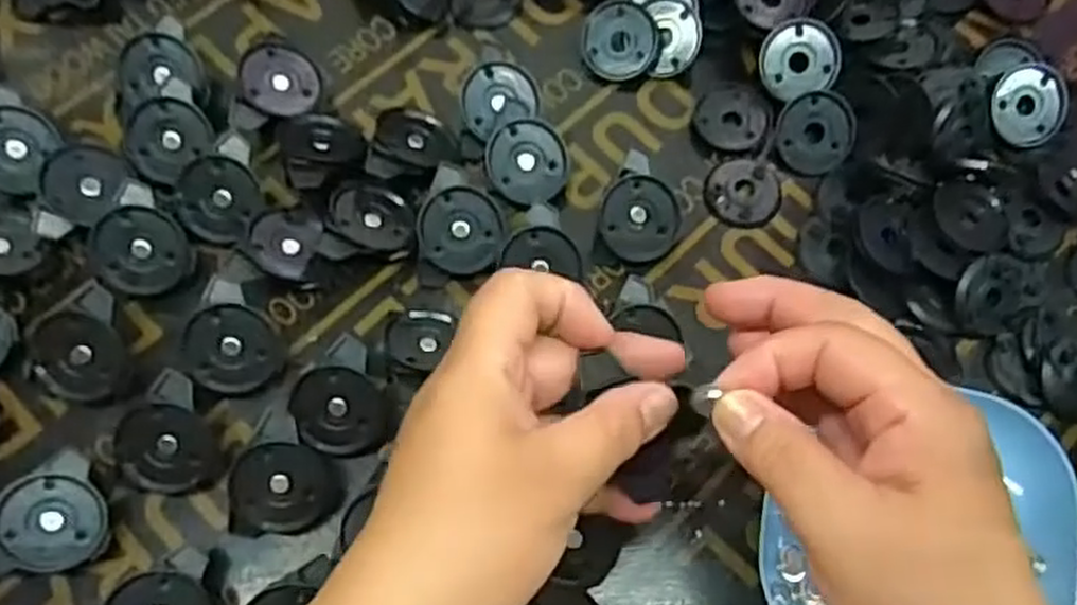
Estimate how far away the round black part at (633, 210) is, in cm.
42.5
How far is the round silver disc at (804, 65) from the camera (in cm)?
45.1
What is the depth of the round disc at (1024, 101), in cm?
45.5
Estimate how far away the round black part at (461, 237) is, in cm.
41.9
